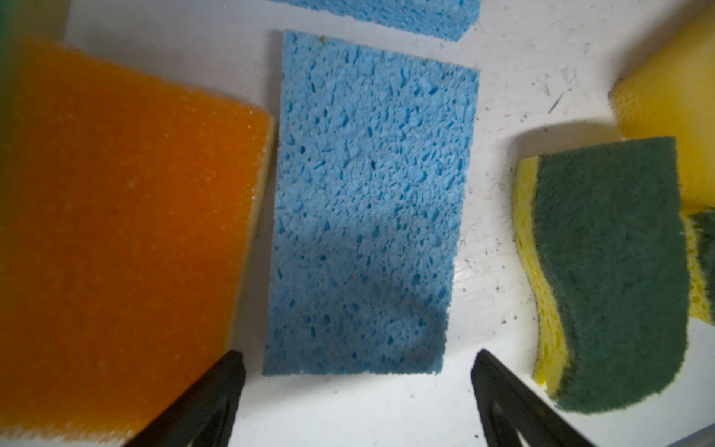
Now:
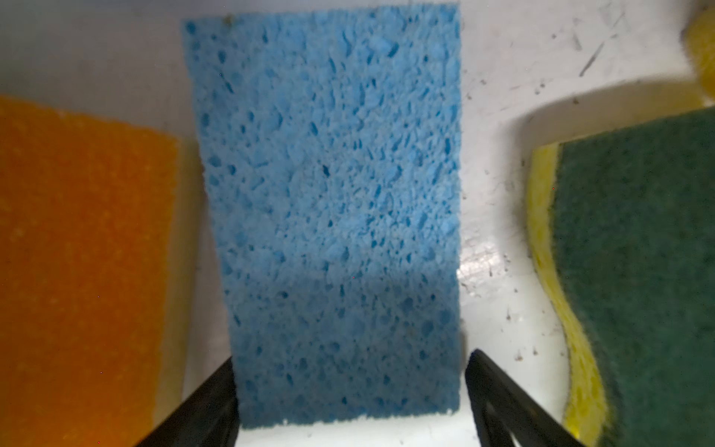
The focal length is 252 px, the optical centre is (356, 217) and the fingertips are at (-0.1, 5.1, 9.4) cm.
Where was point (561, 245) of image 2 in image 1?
[540, 226]
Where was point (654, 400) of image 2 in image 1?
[597, 338]
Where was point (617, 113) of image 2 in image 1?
[571, 141]
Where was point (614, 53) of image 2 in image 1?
[569, 101]
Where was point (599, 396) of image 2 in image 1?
[561, 345]
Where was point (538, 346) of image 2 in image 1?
[517, 312]
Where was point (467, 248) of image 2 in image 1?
[471, 231]
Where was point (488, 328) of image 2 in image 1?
[483, 297]
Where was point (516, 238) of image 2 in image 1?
[505, 226]
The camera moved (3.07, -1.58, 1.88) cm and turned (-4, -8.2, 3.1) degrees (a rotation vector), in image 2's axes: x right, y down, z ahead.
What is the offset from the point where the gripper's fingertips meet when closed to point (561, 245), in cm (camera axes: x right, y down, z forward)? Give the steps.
Match in image 1: (540, 226)
Lens distortion: small
Corrected for the turn = (540, 226) rotated by (4, 8.2, -3.1) degrees = (602, 196)
Shift in y = 196 - 245 = -49 px
Pixels from centre = 196 - 217 = -21 px
Depth = (focal length × move down - pixels from centre × move ahead) / shift = (252 × (-1.58) - (-21) × 1.88) / (-49) = (-398.16 - (-39.48)) / (-49) = -358.68 / (-49) = 7.3 cm
Right of the camera = (x - centre x) × depth / focal length = (561 - 356) × 7.3 / 252 = 5.9 cm
Down from the camera = (y - centre y) × depth / focal length = (245 - 217) × 7.3 / 252 = 0.8 cm
From the fingertips = (right, down, depth) - fingertips = (5.9, 0.8, 7.3) - (-0.1, 5.1, 9.4) = (6.0, -4.3, -2.1) cm
Between the fingers? no
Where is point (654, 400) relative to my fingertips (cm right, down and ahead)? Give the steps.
Match in image 1: (597, 338)
Lens distortion: small
Corrected for the turn = (597, 338) rotated by (4, 8.2, -3.1) degrees = (675, 319)
Shift in y = 319 - 400 = -81 px
Pixels from centre = 319 - 217 = 102 px
Depth = (focal length × move down - pixels from centre × move ahead) / shift = (252 × (-1.58) - 102 × 1.88) / (-81) = (-398.16 - 191.76) / (-81) = -589.92 / (-81) = 7.3 cm
Right of the camera ≈ 8.6 cm
Down from the camera ≈ 4.9 cm
From the fingertips = (right, down, depth) - fingertips = (8.6, 4.9, 7.3) - (-0.1, 5.1, 9.4) = (8.7, -0.2, -2.1) cm
Between the fingers? no
